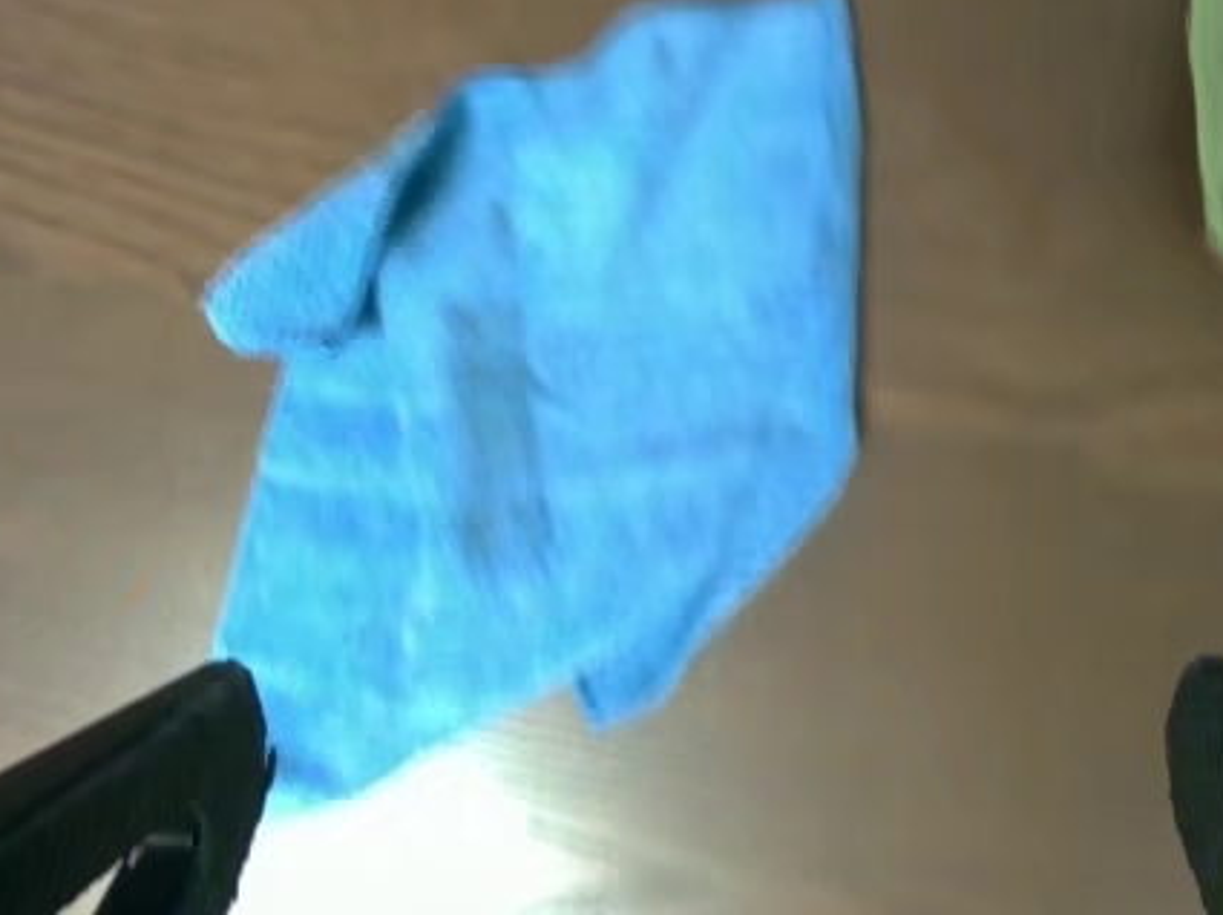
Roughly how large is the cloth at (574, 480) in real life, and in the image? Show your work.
True size ≈ 24.3 cm
Edges: (466, 85), (638, 712)
Size in pixels = √((638 - 466)² + (712 - 85)²) = 650 px
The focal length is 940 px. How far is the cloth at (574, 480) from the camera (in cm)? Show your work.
Distance = focal length × true size / size in pixels = 940 × 24.3 / 650 = 35.1 cm
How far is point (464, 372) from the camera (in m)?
0.345
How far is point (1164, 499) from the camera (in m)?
0.338
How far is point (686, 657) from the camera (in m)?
0.345
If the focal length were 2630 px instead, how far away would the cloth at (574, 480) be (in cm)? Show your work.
Distance = focal length × true size / size in pixels = 2630 × 24.3 / 650 = 98.3 cm
